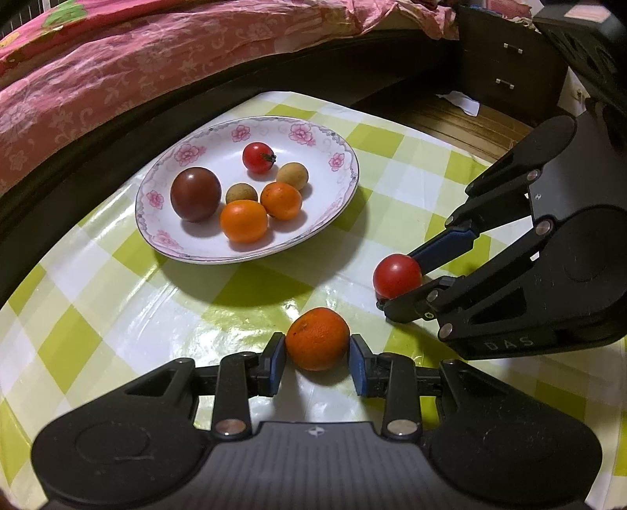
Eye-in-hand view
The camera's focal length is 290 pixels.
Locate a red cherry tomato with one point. (258, 157)
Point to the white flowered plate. (345, 157)
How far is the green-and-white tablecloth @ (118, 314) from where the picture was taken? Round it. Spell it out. seventeen centimetres
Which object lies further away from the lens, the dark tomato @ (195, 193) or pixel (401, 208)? pixel (401, 208)
